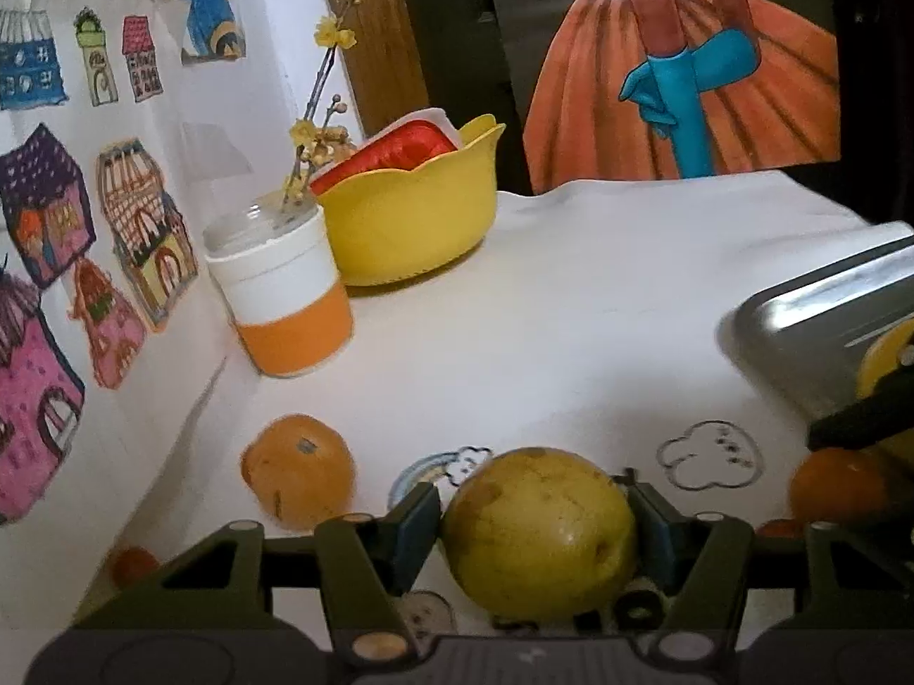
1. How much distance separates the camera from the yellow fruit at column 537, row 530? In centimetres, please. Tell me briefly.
12.5 centimetres, roughly.
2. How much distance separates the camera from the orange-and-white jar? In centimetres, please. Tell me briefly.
27.4 centimetres, roughly.
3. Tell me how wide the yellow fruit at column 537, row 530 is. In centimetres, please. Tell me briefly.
It measures about 5.1 centimetres.
